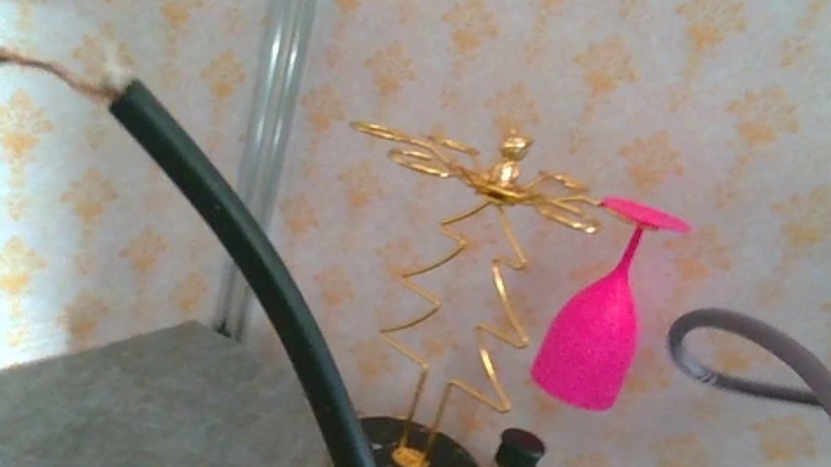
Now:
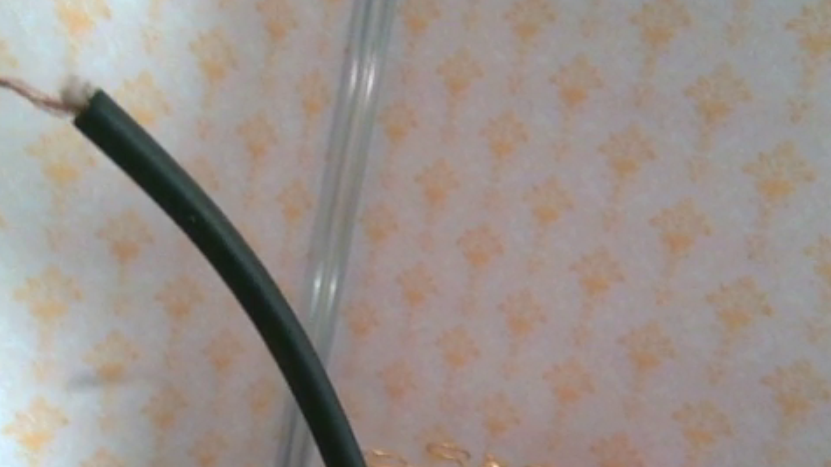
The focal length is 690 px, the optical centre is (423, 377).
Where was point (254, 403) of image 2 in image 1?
[215, 85]
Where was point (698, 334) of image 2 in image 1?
out of view
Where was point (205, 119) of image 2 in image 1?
out of view
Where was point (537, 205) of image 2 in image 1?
out of view
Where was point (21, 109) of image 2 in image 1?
out of view
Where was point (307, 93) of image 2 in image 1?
out of view
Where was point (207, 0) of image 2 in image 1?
out of view
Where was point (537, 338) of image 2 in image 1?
[573, 9]
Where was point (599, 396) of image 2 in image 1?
[640, 84]
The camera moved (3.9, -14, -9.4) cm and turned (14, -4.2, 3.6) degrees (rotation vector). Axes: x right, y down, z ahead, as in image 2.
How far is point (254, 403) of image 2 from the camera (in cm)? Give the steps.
Match in image 1: (215, 85)
Lens distortion: small
Without the rotation = (215, 85) rotated by (-14, 4.2, -3.6) degrees = (270, 283)
Disparity in y = 283 - 403 = -120 px
Pixels from centre = 283 - 377 = -94 px
Depth = (focal length * move down - pixels from centre * move ahead) / disparity = (690 * (-14) - (-94) * (-9.4)) / (-120) = (-9660 - 883.6) / (-120) = -10543.6 / (-120) = 87.9 cm
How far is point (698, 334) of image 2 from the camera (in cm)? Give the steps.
Match in image 1: out of view, so can't triangulate
Depth by eye ~ 67.4 cm
